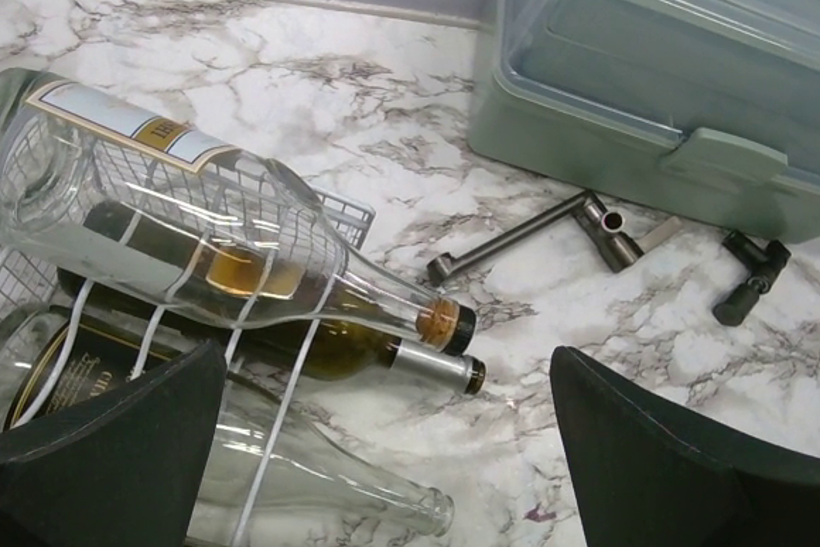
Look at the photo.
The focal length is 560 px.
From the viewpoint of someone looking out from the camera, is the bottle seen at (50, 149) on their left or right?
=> left
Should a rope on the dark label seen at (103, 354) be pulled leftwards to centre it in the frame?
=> no
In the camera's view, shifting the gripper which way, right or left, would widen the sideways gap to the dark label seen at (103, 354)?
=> right
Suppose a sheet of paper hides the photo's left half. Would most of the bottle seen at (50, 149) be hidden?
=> yes
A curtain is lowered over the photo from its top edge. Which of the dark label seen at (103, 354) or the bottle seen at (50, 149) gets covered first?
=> the bottle
